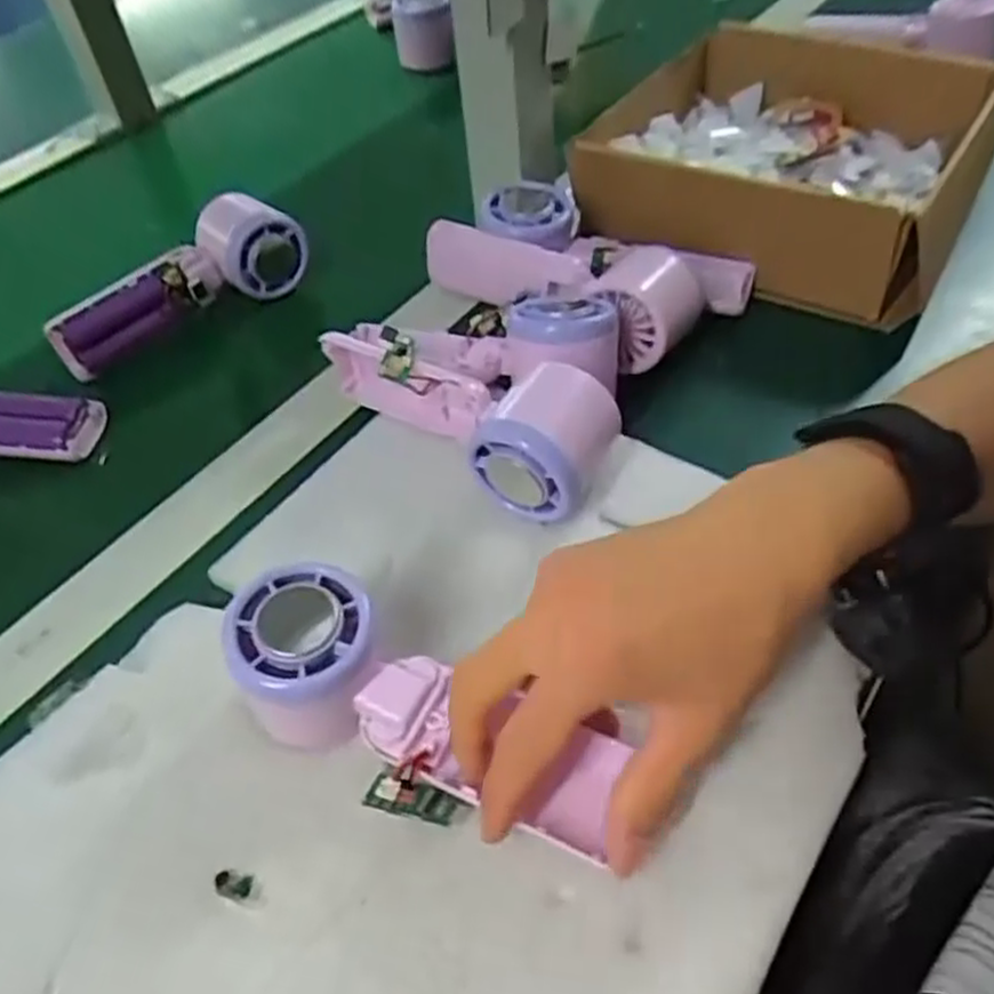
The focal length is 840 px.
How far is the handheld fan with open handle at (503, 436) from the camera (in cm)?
42.6
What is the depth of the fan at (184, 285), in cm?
54.8
